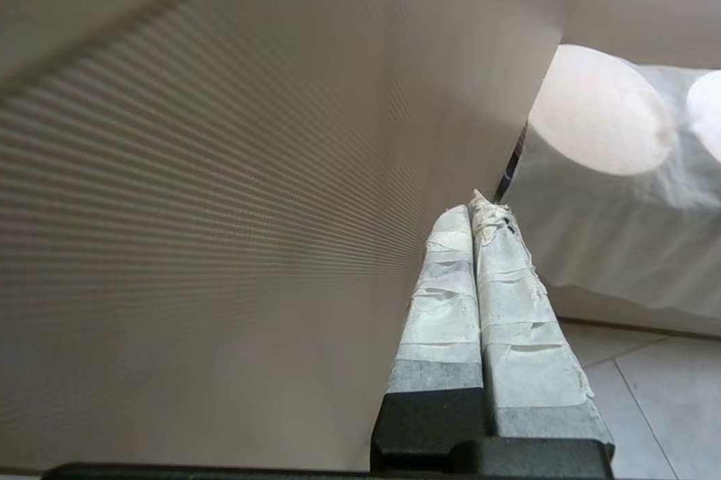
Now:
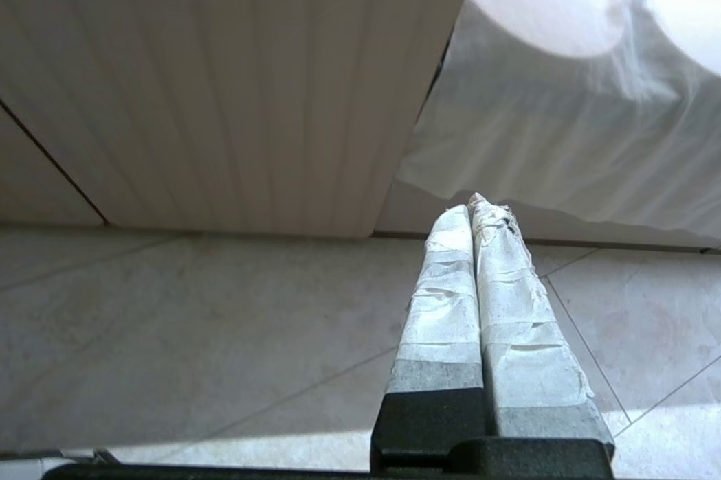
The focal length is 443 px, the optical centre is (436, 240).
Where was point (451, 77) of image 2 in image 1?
[518, 189]
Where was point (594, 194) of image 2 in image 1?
[654, 285]
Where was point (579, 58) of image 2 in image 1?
[626, 174]
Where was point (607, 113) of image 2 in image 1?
[655, 218]
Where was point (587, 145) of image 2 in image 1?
[641, 242]
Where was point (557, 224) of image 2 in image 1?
[622, 309]
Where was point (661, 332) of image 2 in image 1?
out of view
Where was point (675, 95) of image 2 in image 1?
out of view
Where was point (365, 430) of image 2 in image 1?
out of view
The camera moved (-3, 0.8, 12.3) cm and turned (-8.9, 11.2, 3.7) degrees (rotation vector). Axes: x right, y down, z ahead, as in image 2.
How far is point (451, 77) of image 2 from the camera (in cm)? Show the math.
Same point in image 1: (518, 189)
Lens distortion: small
Without the rotation = (518, 189) rotated by (8.9, -11.2, -3.7) degrees = (426, 116)
Parallax in y = 116 - 77 = 39 px
Pixels from centre = 116 - 240 = -124 px
Depth = (focal length · move down - pixels from centre · move ahead) / parallax = (443 · 0.8 - (-124) · 12.3) / 39 = (354.4 - (-1525.2)) / 39 = 1879.6 / 39 = 48.2 cm
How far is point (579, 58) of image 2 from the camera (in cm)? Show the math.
Same point in image 1: (626, 174)
Lens distortion: small
Without the rotation = (626, 174) rotated by (8.9, -11.2, -3.7) degrees = (529, 98)
Parallax in x = 529 - 579 = -50 px
Pixels from centre = 529 - 436 = 93 px
Depth = (focal length · move right - pixels from centre · move ahead) / parallax = (443 · (-3) - 93 · 12.3) / (-50) = (-1329 - 1143.9) / (-50) = -2472.9 / (-50) = 49.5 cm
